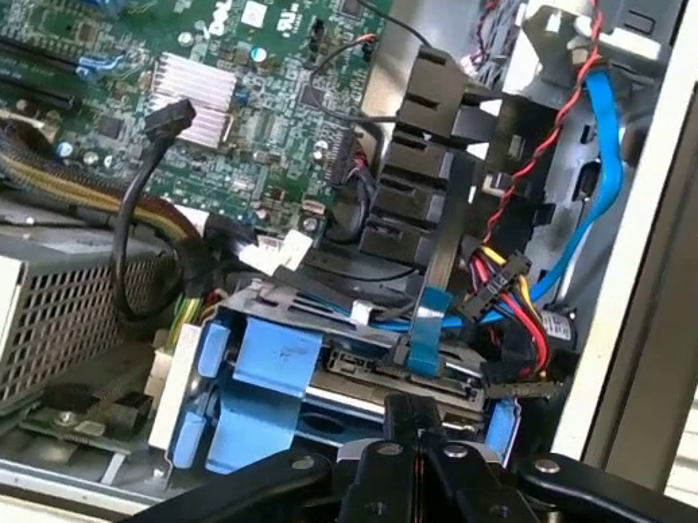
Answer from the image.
> Camera distance of the blue ribbon lead @ (426, 328)? I need it in mm.
about 146 millimeters
> I'd like the distance from the camera to the spot at pixel (295, 254). I need it in mm.
about 261 millimeters
> distance from camera to the spot at pixel (539, 55)? I need it in mm.
about 213 millimeters
> How far apart are the blue ribbon lead @ (426, 328) and the spot at pixel (295, 254) in real space, point to point? I need it in mm.
about 126 millimeters
> I'd like the distance from the camera to the spot at pixel (398, 90). I need it in mm.
about 330 millimeters
> How far is the spot at pixel (94, 396) from me, looking through this camera? I need it in mm.
about 213 millimeters
